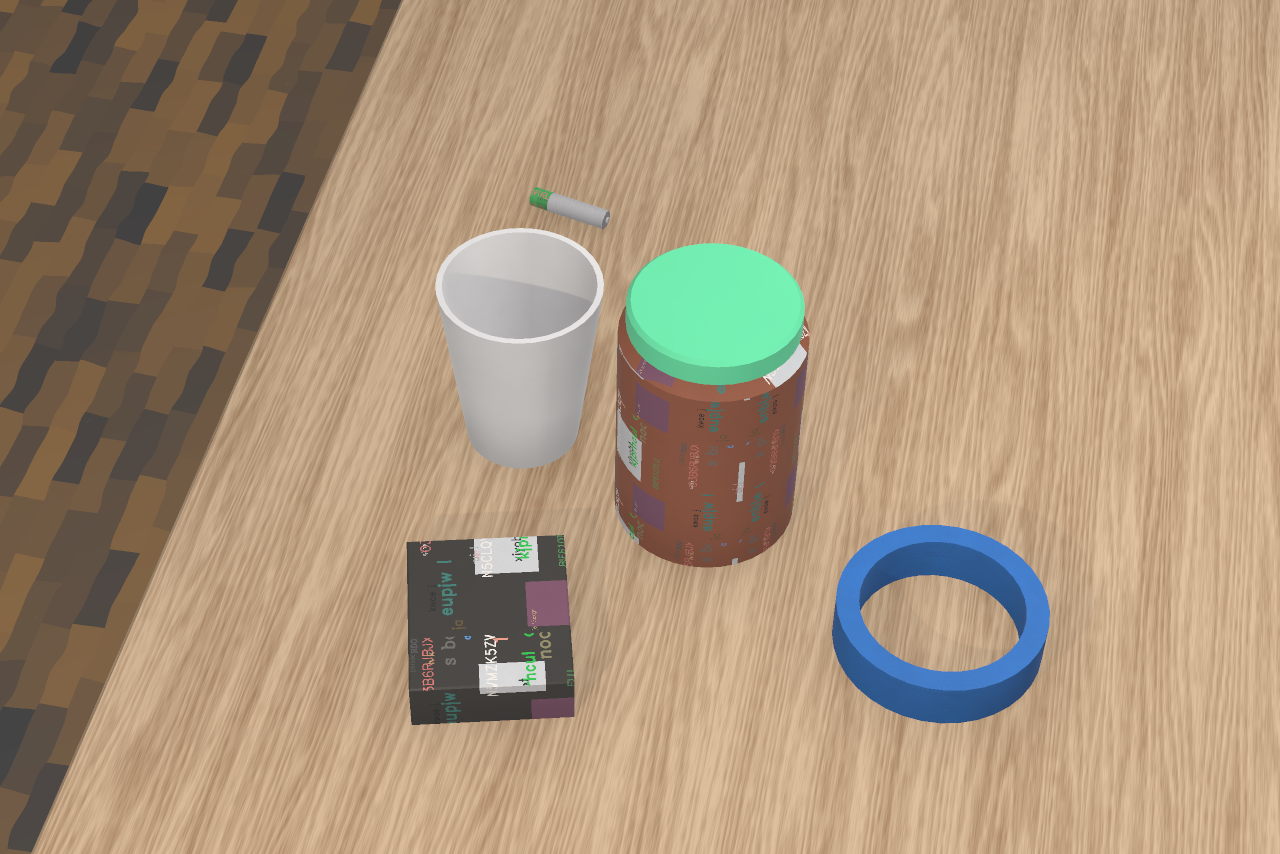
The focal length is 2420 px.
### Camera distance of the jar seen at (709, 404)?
Close to 105.6 cm.

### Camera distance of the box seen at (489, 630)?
Close to 108.1 cm.

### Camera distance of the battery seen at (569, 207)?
Close to 130.4 cm.

